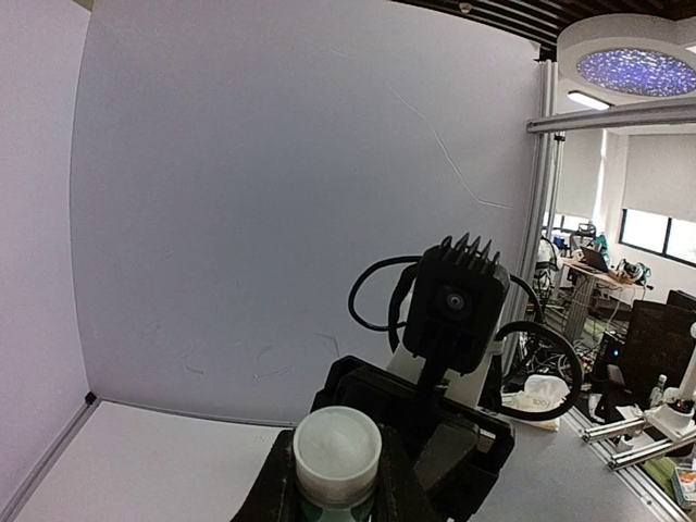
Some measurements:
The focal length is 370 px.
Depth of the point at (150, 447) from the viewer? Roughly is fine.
about 64 centimetres
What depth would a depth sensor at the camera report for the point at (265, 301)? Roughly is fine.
about 77 centimetres
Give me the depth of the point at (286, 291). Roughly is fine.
about 77 centimetres
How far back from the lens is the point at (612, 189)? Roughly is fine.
about 450 centimetres
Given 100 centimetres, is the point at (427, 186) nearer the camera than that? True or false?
true
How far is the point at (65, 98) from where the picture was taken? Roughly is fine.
about 58 centimetres
